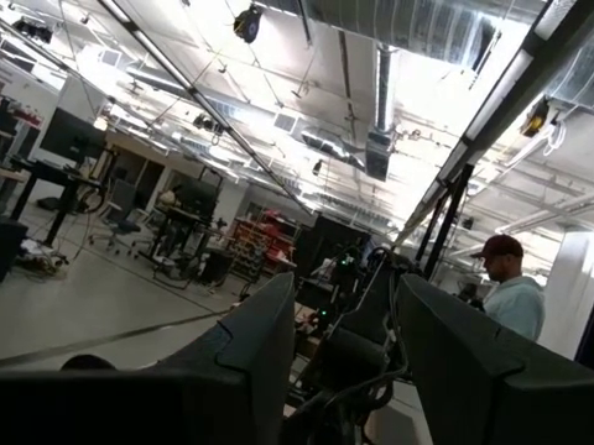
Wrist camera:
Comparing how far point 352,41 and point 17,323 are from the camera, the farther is point 352,41.
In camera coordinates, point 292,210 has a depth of 19 feet.
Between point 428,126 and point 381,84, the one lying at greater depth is point 428,126.
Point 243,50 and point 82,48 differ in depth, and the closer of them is point 243,50.
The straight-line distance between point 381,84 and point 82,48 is 14 feet.
